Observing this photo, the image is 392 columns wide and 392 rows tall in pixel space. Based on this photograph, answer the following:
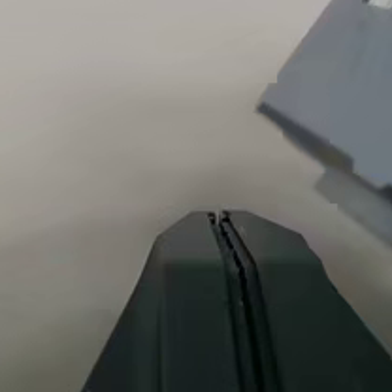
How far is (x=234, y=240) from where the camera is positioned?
3.33 inches

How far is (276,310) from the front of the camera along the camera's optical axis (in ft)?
0.24

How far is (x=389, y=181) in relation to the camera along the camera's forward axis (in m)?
0.11

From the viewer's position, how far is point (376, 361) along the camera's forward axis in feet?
0.23

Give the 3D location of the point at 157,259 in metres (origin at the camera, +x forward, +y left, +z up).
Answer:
(0.081, 0.004, -0.007)

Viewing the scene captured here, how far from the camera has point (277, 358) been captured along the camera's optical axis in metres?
0.07

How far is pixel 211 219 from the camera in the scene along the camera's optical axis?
9.1cm

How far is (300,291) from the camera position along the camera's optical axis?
75mm

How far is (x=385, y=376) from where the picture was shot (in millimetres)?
68

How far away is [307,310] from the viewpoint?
7.3cm
